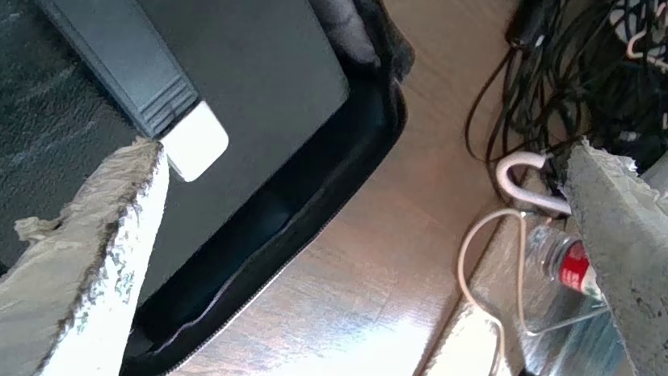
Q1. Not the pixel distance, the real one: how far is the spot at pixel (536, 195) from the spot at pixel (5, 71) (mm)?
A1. Roughly 603 mm in a straight line.

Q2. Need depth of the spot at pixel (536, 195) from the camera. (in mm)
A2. I'd say 648 mm.

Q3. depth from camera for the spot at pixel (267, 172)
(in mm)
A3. About 240 mm from the camera.

